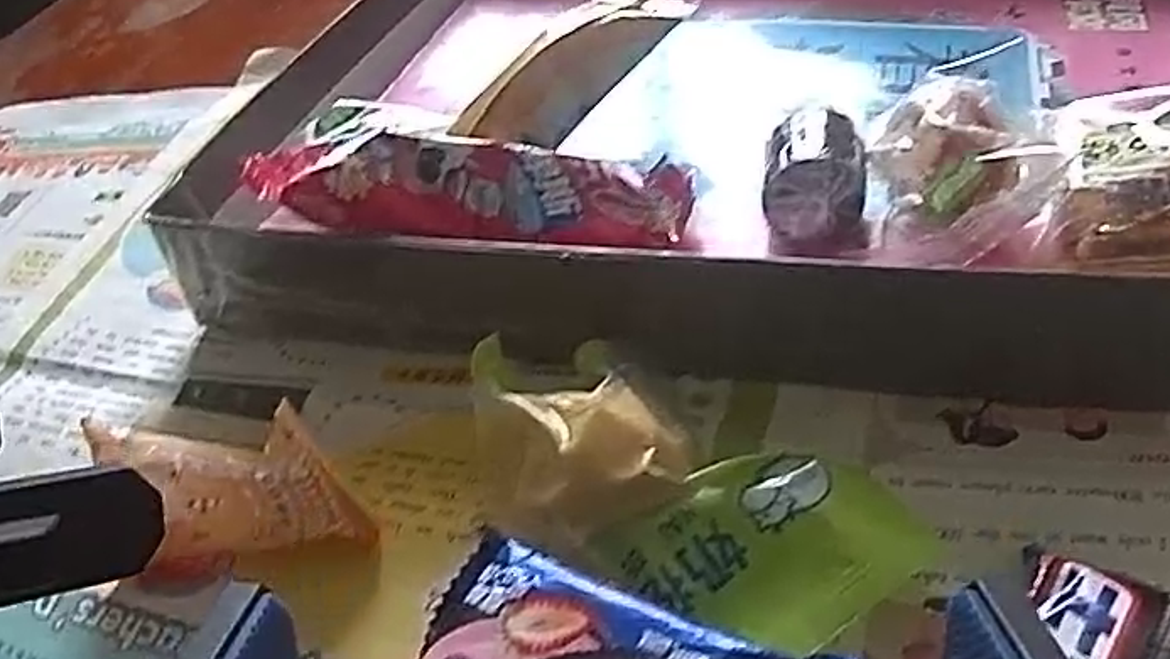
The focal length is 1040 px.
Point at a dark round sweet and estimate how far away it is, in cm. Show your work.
Position in the image: (819, 173)
Edges: (763, 180), (866, 180)
Apparent size = 866 - 763 = 103 px
True size ~ 2.5 cm
Depth = focal length * true size / apparent size = 1040 * 2.5 / 103 = 25.2 cm
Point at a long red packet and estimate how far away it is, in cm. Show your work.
Position in the image: (473, 181)
Edges: (245, 166), (693, 191)
Apparent size = sqrt((693 - 245)**2 + (191 - 166)**2) = 449 px
True size ~ 11.4 cm
Depth = focal length * true size / apparent size = 1040 * 11.4 / 449 = 26.4 cm
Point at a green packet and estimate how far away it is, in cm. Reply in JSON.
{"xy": [770, 529], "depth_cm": 19.4}
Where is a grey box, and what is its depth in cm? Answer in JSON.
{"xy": [755, 320], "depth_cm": 22.6}
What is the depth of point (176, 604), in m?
0.217
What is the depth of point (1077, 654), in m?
0.155
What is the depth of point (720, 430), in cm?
23.1
